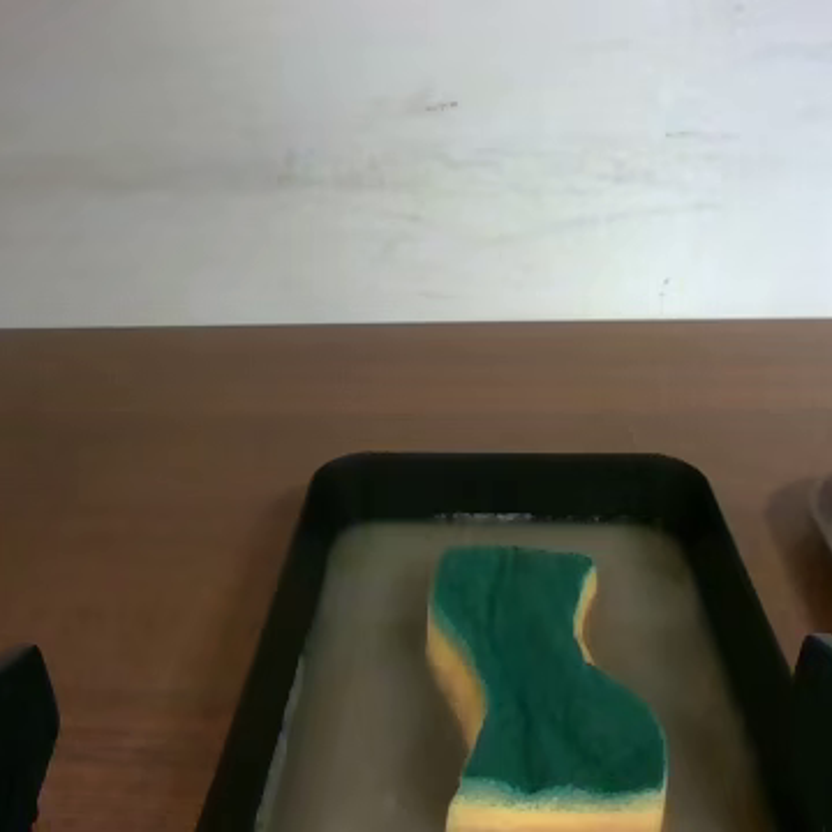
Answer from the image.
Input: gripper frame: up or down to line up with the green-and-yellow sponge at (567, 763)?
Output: Shift down.
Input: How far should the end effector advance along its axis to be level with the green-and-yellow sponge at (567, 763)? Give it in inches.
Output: 3.6 in along the approach axis.
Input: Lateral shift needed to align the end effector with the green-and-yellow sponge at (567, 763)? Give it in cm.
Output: Just about 4.5 cm right.
